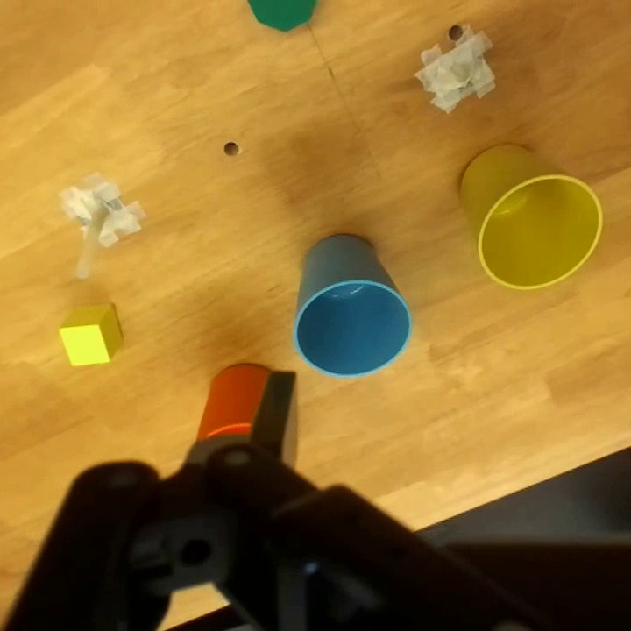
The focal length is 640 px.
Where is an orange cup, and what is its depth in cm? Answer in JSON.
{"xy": [236, 391], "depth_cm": 49.3}
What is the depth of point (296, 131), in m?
0.423
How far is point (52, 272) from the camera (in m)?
0.461
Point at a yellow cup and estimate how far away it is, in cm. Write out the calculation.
Position in the image: (532, 207)
Endpoints: (461, 186), (586, 258)
Size in the image = √((586 − 461)² + (258 − 186)²) = 144 px
Real size ≈ 9.4 cm
Depth = focal length × real size ÷ size in the image = 640 × 9.4 ÷ 144 = 41.8 cm
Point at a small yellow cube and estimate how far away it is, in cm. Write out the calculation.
Position in the image: (92, 327)
Endpoints: (63, 342), (120, 328)
Size in the image = √((120 − 63)² + (342 − 328)²) = 59 px
Real size ≈ 4.1 cm
Depth = focal length × real size ÷ size in the image = 640 × 4.1 ÷ 59 = 44.5 cm
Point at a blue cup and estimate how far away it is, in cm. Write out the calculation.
Position in the image: (353, 327)
Endpoints: (308, 252), (377, 370)
Size in the image = √((377 − 308)² + (370 − 252)²) = 137 px
Real size ≈ 9.6 cm
Depth = focal length × real size ÷ size in the image = 640 × 9.6 ÷ 137 = 44.8 cm
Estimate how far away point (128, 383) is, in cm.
52.5
